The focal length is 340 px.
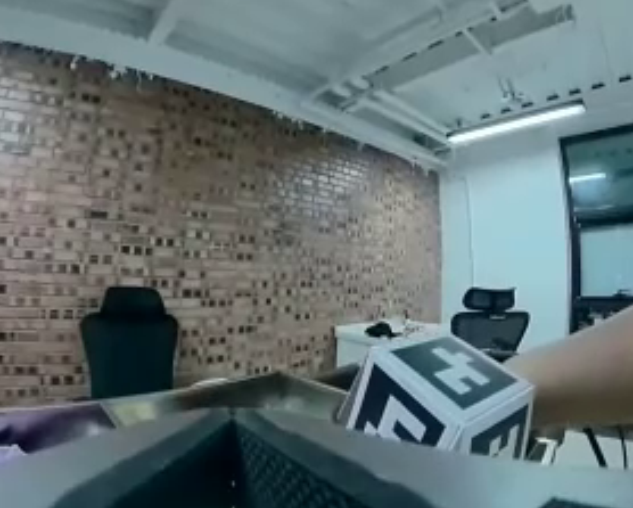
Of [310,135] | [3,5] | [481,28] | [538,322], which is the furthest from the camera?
[538,322]

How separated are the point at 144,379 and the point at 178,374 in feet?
1.867

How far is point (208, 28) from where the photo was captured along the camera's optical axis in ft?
8.832

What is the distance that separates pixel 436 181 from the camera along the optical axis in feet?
18.969

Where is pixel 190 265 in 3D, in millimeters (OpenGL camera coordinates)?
(-1031, -102, -2697)

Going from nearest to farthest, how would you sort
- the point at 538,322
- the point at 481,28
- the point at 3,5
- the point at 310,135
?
the point at 3,5, the point at 481,28, the point at 310,135, the point at 538,322

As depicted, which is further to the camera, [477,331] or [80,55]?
[477,331]

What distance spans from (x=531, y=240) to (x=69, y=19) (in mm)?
6224

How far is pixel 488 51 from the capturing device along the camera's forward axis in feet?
9.278

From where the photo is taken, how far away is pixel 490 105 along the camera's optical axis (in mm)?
4558

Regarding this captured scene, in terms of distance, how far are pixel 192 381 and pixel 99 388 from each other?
2.993ft

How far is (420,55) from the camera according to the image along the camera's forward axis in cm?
334.8

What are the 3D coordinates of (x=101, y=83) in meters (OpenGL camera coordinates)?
(-1.645, 1.360, -2.168)

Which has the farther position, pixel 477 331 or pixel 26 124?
pixel 477 331

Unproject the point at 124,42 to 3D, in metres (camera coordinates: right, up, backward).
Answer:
(-1.528, 1.776, -2.253)

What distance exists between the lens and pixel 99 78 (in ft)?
7.069

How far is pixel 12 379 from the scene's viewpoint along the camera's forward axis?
1.745m

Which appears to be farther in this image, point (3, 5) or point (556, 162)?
point (556, 162)

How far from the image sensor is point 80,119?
2070 mm

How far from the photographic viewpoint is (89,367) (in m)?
1.915

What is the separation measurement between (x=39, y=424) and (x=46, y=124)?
2.432 meters

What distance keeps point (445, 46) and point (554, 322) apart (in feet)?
13.349

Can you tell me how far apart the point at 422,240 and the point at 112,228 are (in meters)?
4.380
